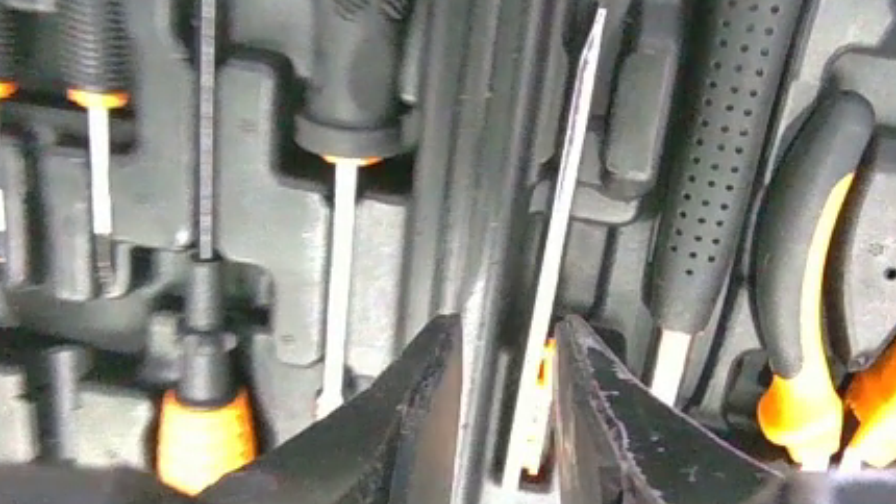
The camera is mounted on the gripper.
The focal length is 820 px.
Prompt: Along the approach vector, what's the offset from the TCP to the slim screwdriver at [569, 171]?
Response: roughly 4.7cm

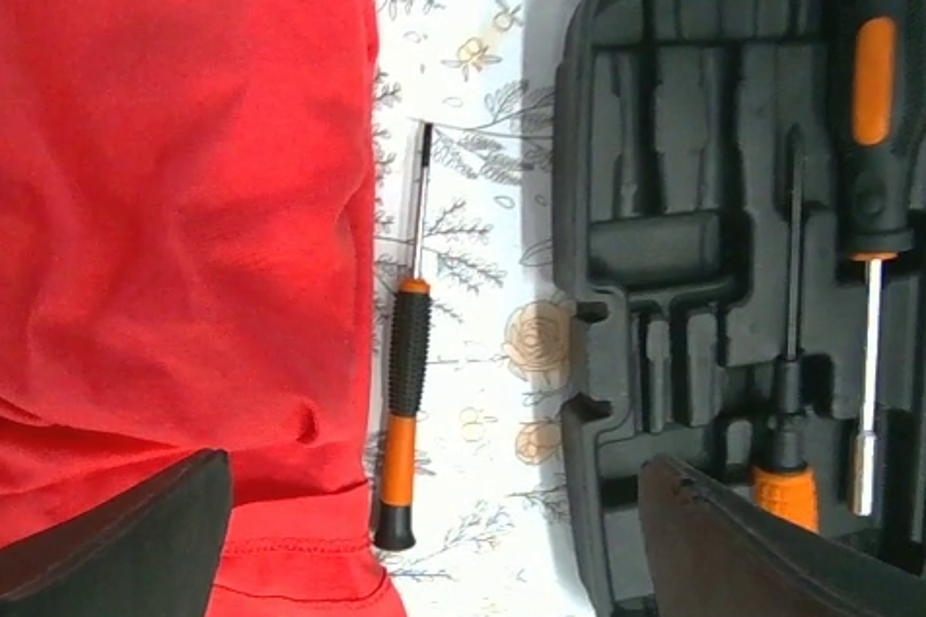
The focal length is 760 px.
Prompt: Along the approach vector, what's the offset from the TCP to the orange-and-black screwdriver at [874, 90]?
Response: roughly 14.5cm

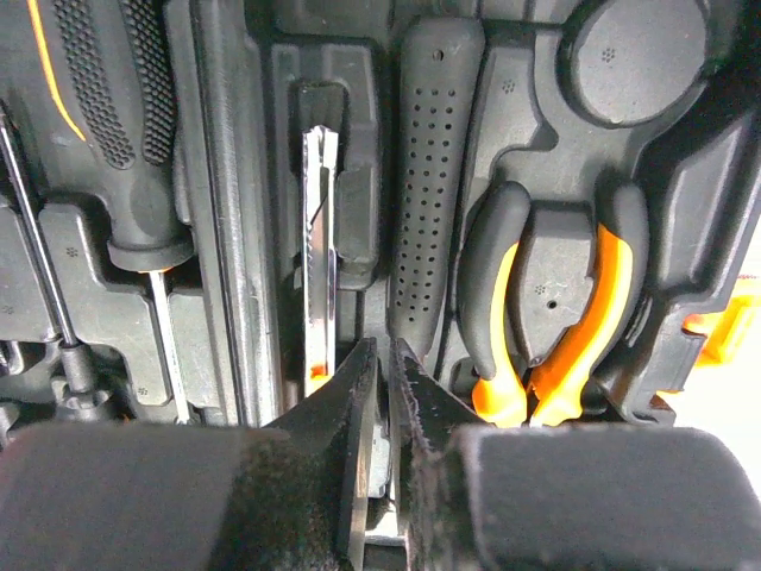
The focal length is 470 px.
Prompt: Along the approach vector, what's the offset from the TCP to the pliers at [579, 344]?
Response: roughly 0.9cm

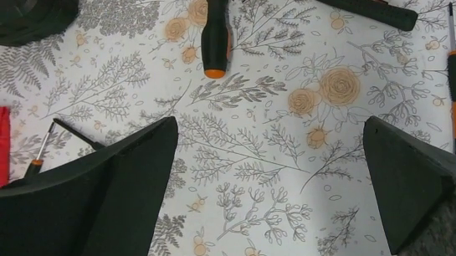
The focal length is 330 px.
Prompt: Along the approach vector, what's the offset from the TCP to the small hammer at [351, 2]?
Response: roughly 18.6cm

